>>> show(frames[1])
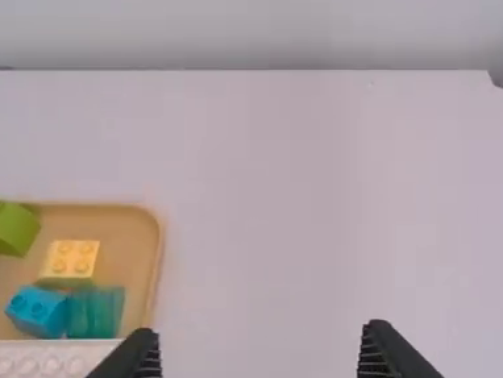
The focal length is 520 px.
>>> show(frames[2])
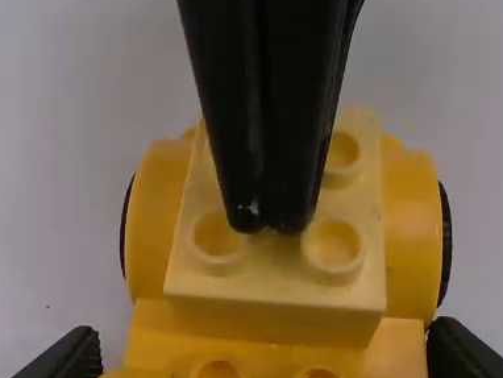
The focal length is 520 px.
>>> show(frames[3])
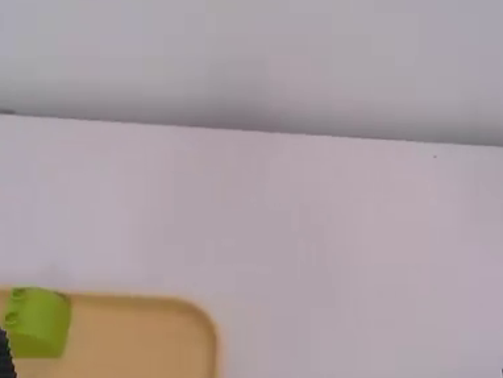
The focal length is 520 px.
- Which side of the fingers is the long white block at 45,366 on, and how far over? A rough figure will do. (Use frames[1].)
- Looks like 14 centimeters left.
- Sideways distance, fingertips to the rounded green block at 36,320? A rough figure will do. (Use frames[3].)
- Estimate: 14 centimeters left.
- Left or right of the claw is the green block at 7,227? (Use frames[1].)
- Should be left.
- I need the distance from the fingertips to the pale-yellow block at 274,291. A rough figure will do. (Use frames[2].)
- Estimated at 3 centimeters.
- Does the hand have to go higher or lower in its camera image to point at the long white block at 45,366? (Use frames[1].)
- Should be down.
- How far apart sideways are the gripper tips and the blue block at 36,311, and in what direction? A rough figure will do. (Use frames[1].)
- Roughly 15 centimeters left for the blue block at 36,311.
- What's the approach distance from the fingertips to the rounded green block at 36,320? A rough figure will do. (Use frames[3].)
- The rounded green block at 36,320: 17 centimeters.
